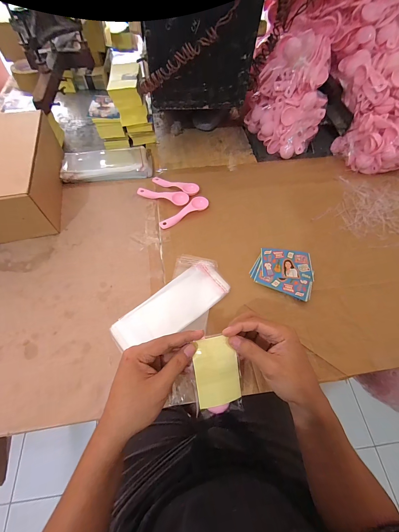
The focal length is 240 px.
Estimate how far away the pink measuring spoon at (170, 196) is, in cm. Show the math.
Edges: (137, 193), (189, 198)
Physical span parallel to the image plane ~ 11.2 cm
Apparent span = sqrt((189 - 137)**2 + (198 - 193)**2) = 52 px
Distance = focal length * physical span / apparent span = 240 * 11.2 / 52 = 51.7 cm
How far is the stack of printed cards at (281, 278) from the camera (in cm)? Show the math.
Edges: (257, 258), (314, 281)
Physical span parallel to the image plane ~ 11.0 cm
Apparent span = sqrt((314 - 257)**2 + (281 - 258)**2) = 61 px
Distance = focal length * physical span / apparent span = 240 * 11.0 / 61 = 43.3 cm
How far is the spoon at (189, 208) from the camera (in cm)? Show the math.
Edges: (159, 224), (208, 200)
Physical span parallel to the image plane ~ 11.2 cm
Apparent span = sqrt((208 - 159)**2 + (224 - 200)**2) = 55 px
Distance = focal length * physical span / apparent span = 240 * 11.2 / 55 = 48.9 cm
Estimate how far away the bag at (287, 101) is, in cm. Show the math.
Edges: (320, 33), (270, 153)
Physical span parallel to the image plane ~ 30.3 cm
Apparent span = sqrt((320 - 270)**2 + (153 - 33)**2) = 130 px
Distance = focal length * physical span / apparent span = 240 * 30.3 / 130 = 55.9 cm
